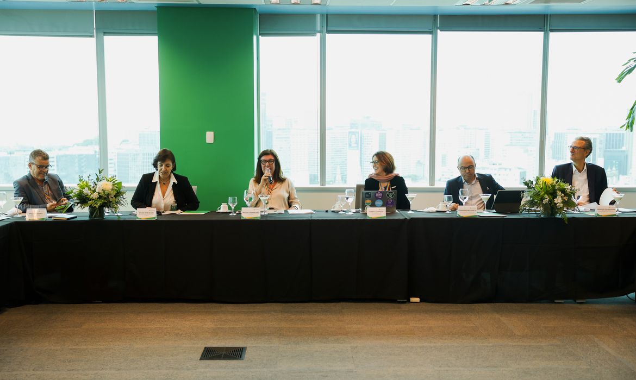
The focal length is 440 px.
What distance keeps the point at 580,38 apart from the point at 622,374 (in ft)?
17.9

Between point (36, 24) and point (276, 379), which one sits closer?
point (276, 379)

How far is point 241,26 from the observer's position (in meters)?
5.66

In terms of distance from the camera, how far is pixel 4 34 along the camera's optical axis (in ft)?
20.7

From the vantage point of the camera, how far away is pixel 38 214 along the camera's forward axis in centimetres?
374

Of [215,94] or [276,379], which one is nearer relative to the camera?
[276,379]

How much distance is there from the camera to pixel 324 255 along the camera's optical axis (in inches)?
145

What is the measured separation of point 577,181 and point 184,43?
4.94 meters

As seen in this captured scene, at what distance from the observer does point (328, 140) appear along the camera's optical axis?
656 centimetres

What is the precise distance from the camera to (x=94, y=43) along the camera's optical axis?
6359 mm

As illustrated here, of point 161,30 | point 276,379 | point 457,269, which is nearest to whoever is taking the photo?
point 276,379

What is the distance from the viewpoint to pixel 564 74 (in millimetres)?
6465

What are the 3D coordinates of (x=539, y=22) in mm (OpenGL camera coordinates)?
(3167, 2398, -6312)

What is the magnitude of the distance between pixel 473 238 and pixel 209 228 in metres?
2.20

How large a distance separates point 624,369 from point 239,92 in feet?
15.9

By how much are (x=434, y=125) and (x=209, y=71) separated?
3271mm

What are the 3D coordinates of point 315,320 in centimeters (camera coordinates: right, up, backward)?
(-2, -100, -338)

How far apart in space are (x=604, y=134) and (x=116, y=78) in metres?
7.23

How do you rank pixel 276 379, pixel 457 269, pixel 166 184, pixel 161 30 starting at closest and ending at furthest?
pixel 276 379 < pixel 457 269 < pixel 166 184 < pixel 161 30

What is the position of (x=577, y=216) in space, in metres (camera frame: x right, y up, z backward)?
(2.22, -0.23, -3.79)

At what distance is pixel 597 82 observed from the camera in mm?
6527

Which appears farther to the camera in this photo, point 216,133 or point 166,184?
point 216,133

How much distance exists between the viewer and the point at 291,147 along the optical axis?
6.55 meters
